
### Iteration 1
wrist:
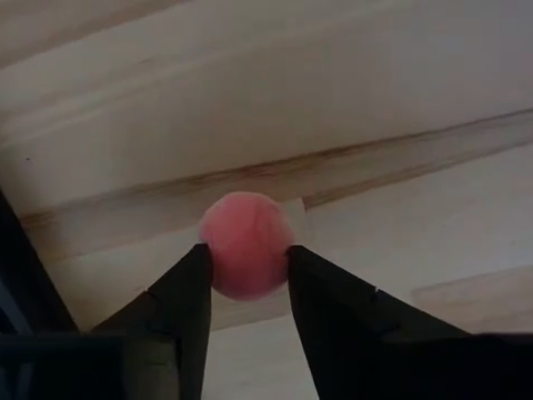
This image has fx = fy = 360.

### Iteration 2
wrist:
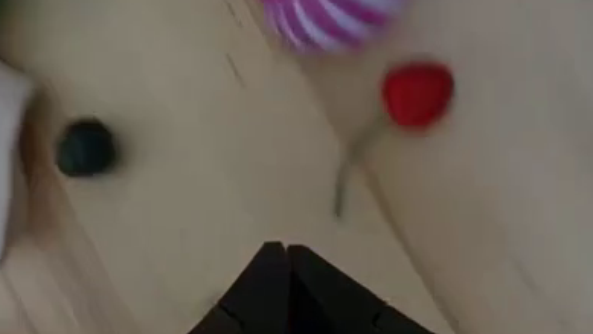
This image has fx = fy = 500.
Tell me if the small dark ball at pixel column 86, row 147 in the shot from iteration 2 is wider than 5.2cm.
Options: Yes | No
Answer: No
